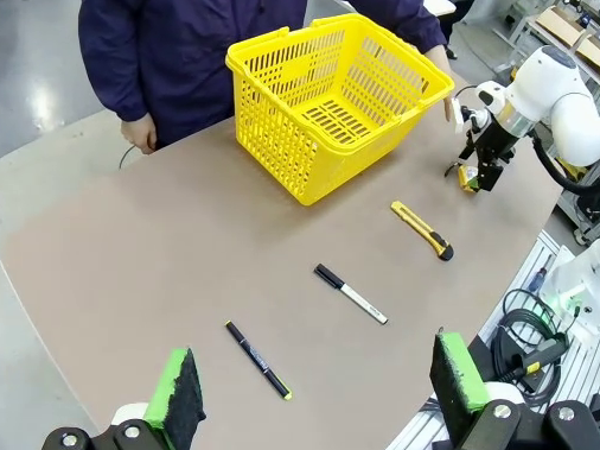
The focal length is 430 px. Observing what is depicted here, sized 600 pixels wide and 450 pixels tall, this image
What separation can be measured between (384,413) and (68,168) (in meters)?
1.644

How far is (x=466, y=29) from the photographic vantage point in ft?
11.605

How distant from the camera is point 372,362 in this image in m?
0.604

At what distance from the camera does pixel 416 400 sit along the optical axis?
0.586 m

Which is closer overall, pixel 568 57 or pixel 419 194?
pixel 568 57

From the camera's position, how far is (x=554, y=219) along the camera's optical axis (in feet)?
7.694

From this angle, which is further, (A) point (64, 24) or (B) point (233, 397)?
(A) point (64, 24)

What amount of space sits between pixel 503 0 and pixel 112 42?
4138 millimetres

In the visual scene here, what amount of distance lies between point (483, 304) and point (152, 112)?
70.7cm

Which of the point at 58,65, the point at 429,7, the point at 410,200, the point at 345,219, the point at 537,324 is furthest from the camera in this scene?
the point at 58,65

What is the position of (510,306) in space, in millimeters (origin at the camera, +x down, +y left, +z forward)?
(193, -495, 918)

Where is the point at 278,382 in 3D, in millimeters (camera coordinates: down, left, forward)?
(210, 28, 547)

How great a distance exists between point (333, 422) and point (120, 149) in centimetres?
162.5

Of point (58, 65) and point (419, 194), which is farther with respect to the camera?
point (58, 65)

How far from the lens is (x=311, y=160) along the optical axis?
61.0 cm

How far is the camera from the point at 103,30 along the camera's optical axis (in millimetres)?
594

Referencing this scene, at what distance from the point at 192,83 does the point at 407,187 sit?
447 mm

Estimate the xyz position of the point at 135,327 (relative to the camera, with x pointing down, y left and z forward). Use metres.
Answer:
(0.138, 0.221, 0.542)

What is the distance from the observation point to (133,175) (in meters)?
0.670

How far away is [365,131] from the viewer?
34.03 inches

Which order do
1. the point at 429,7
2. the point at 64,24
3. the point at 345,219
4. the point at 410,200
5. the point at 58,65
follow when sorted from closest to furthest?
the point at 345,219, the point at 410,200, the point at 429,7, the point at 58,65, the point at 64,24

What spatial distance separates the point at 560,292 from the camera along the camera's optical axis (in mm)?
941

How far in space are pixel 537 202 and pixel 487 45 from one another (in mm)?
3201
